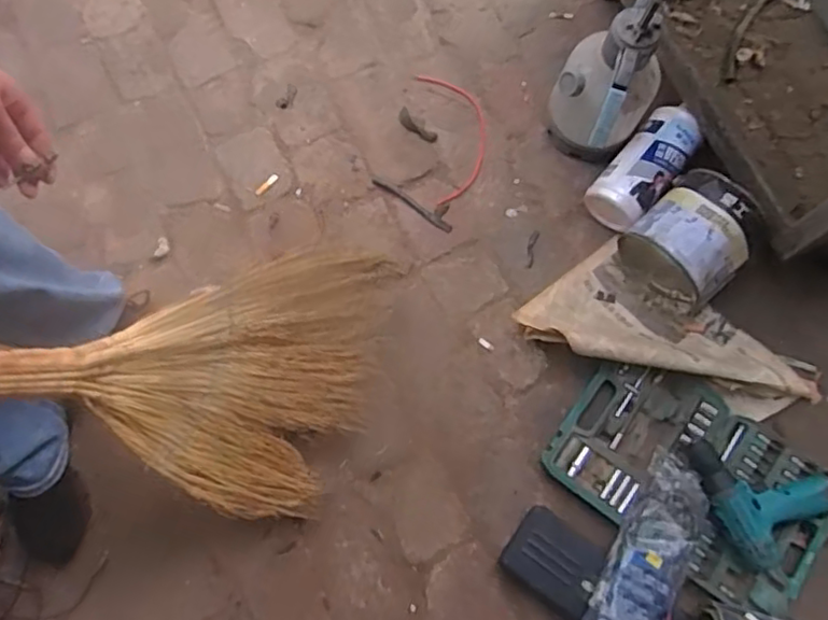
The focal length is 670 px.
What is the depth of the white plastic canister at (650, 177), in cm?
113.4
